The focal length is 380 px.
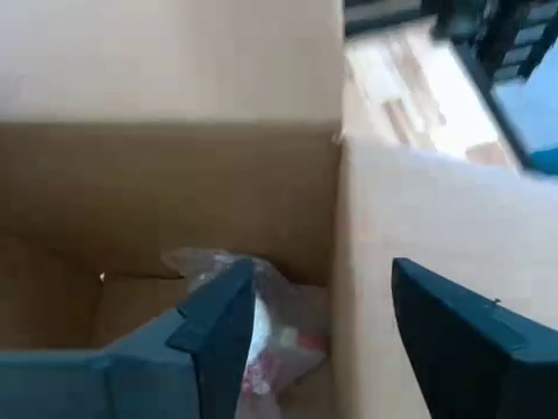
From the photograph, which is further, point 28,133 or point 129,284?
point 129,284

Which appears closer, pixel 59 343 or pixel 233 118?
pixel 233 118

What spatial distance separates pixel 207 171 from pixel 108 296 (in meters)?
0.273

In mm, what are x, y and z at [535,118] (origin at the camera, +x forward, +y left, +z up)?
(1346, -946, 337)

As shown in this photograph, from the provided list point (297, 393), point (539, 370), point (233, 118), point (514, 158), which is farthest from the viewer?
point (514, 158)

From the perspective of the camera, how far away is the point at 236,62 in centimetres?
17.6

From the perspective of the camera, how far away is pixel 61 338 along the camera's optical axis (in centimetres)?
34.8

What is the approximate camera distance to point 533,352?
56 millimetres

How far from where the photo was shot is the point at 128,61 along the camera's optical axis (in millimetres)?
183

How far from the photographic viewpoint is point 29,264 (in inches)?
12.44

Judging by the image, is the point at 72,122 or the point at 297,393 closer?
the point at 72,122

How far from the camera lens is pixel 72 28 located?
0.194 meters

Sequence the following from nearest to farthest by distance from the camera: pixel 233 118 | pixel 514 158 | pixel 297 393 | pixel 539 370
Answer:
1. pixel 539 370
2. pixel 233 118
3. pixel 297 393
4. pixel 514 158

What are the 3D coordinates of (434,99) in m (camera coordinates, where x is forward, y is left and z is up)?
(0.478, -0.200, 0.142)

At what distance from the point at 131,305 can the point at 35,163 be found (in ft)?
0.751

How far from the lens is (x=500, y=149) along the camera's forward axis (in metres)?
0.440

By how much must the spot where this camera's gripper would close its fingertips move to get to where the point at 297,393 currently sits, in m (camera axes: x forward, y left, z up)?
(0.228, -0.002, -0.146)

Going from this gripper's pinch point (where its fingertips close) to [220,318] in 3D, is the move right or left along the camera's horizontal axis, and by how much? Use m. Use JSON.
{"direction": "left", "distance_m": 0.025}

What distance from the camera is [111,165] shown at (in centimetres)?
20.3

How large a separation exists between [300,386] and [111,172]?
24.8cm

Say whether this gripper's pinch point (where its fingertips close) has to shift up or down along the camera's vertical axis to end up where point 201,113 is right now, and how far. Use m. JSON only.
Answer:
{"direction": "up", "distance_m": 0.063}

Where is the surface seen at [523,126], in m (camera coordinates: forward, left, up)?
(1.338, -0.896, 0.305)

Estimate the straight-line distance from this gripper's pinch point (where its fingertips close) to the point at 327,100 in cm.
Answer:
8.8

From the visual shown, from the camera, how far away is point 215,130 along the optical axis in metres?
0.170

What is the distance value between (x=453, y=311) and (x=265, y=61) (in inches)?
5.56

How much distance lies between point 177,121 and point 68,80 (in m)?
0.061

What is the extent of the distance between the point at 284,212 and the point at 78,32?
0.146 meters
